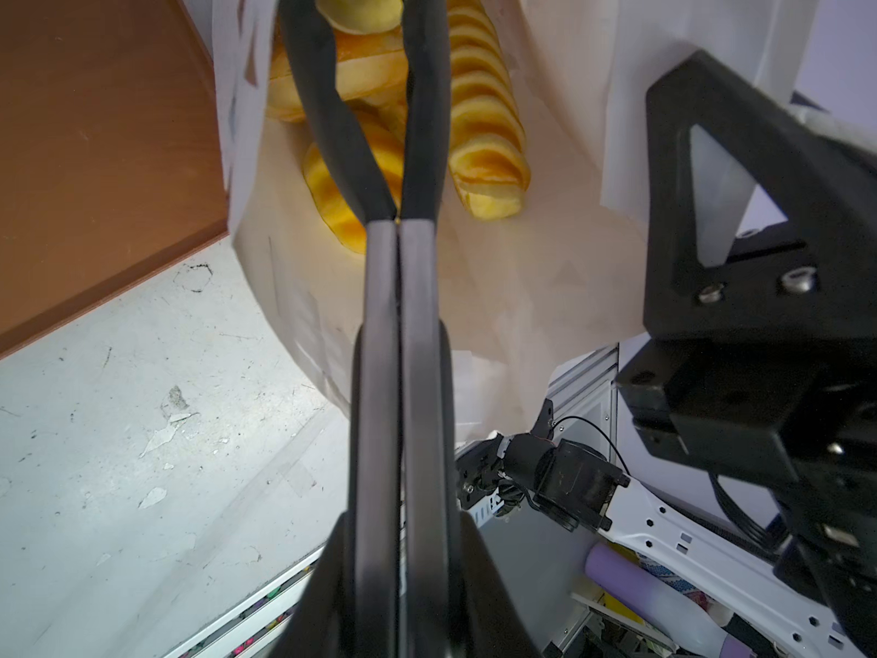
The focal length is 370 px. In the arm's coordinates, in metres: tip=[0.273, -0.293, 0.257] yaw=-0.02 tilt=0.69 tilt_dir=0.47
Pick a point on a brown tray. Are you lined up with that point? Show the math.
Brown tray: at (56, 170)
Spot straight below the gripper: (218, 351)
Offset right in the image ≈ -0.078 m
Offset up in the image ≈ 0.113 m
Image right, in the arm's axes = (cos(yaw), sin(yaw)) = (cos(-0.02), sin(-0.02)) = (1.000, -0.020)
Image up, in the arm's axes = (-sin(yaw), cos(yaw)) = (0.020, 1.000)
Move = offset right × image right + offset up × image up = -0.078 × (1.000, -0.020) + 0.113 × (0.020, 1.000) = (-0.076, 0.115) m
New position = tip + move = (0.273, -0.293) + (-0.076, 0.115) = (0.197, -0.178) m
Length of the move = √((-0.076)² + 0.115²) = 0.138 m
Lined up (within 0.02 m)? 0.138 ≥ 0.02, so no
